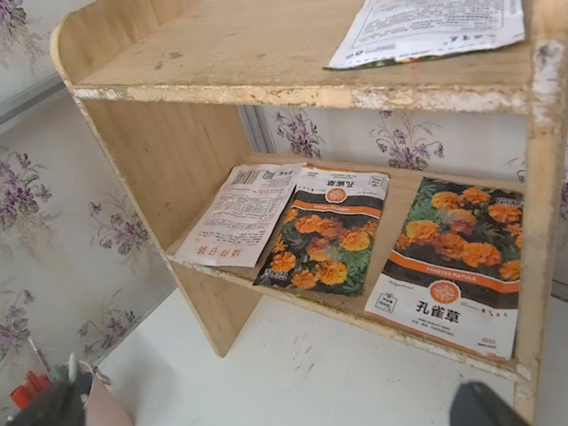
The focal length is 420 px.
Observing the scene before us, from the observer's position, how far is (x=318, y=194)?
50.8 cm

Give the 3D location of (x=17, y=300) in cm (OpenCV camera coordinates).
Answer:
(-41.1, 12.4, 64.7)

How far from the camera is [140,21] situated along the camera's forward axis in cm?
43.1

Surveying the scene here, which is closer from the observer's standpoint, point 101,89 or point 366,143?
point 101,89

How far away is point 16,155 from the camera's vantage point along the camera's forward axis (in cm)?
58.2

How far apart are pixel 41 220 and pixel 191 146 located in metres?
0.29

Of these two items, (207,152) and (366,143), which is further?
(366,143)

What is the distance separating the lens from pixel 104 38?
39.9cm

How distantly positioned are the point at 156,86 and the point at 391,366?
448mm

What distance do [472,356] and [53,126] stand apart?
1.954ft

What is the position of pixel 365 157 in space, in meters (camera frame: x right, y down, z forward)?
(0.144, -0.096, 0.760)

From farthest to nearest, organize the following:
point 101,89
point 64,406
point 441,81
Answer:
point 101,89, point 441,81, point 64,406

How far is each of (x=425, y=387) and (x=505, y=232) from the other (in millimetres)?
236

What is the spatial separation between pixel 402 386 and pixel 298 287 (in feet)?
0.77

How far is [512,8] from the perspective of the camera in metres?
0.24

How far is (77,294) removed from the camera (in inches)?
28.19

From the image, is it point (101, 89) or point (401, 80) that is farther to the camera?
point (101, 89)

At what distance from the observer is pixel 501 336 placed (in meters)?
0.34

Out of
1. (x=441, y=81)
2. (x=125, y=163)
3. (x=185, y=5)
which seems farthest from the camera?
(x=185, y=5)

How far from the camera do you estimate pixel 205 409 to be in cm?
60.6

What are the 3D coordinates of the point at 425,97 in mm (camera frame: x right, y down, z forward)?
(72, -57, 219)

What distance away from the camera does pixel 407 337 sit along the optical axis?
14.51 inches

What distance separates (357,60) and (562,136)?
111 millimetres
